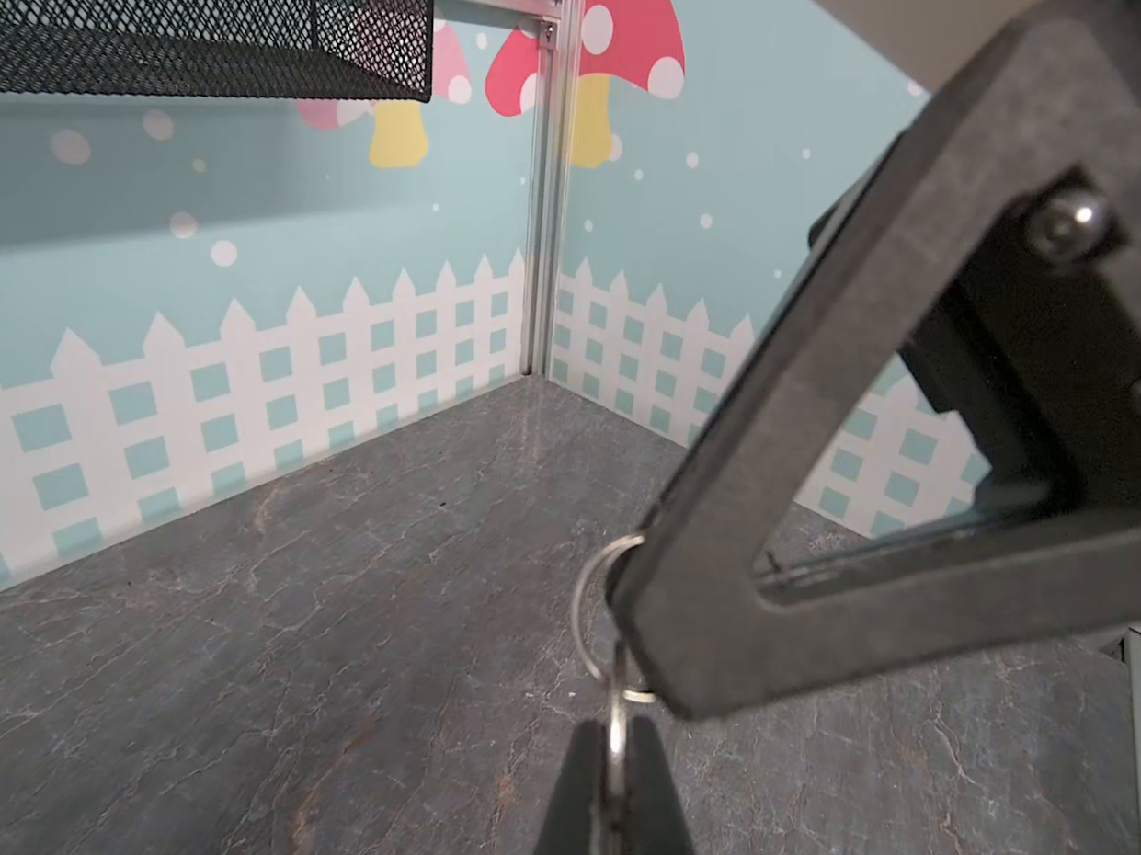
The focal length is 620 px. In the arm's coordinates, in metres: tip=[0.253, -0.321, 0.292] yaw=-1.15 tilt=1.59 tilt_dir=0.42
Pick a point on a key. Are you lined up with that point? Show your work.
Key: at (617, 734)
Where the gripper would land, going straight down: (603, 762)
Error right in the picture ≈ 0.000 m
Error up in the picture ≈ -0.008 m, after correcting for the viewing angle (in raw pixels, the point is above the landing spot)
Picture right, in the arm's axes = (cos(yaw), sin(yaw)) = (cos(-1.15), sin(-1.15)) = (0.408, -0.913)
Picture up, in the arm's axes = (-sin(yaw), cos(yaw)) = (0.913, 0.408)
Move = error right * picture right + error up * picture up = 0.000 * (0.408, -0.913) + (-0.008) * (0.913, 0.408) = (-0.007, -0.003) m
Target = tip + move = (0.253, -0.321) + (-0.007, -0.003) = (0.246, -0.324) m
Length of the move = sqrt((-0.007)^2 + (-0.003)^2) = 0.008 m
Lined up (within 0.02 m)? 0.008 < 0.02, so yes
